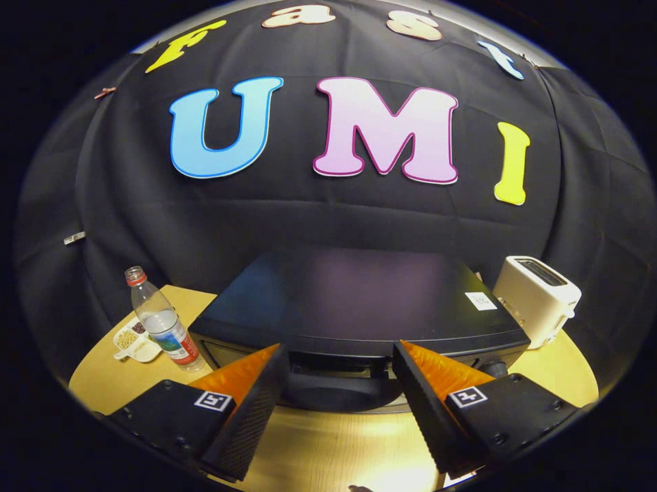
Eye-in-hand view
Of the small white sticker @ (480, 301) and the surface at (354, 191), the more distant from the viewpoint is the surface at (354, 191).
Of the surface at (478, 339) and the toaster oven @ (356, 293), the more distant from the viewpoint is the toaster oven @ (356, 293).
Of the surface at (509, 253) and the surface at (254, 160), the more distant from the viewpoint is the surface at (509, 253).
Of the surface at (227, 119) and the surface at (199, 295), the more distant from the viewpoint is the surface at (199, 295).
